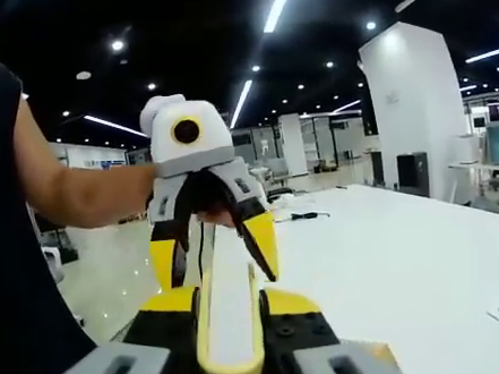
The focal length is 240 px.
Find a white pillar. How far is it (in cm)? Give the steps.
Location: (291, 136)
Edge pixels: (287, 114), (298, 174)
Apparent size = √((298 − 287)² + (174 − 114)²) = 61 px
True size ≈ 140.6 cm
Depth = focal length × true size ÷ apparent size = 240 × 140.6 ÷ 61 = 553.2 cm
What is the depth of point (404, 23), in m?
1.851
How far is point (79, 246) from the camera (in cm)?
408.0
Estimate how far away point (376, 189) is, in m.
1.512
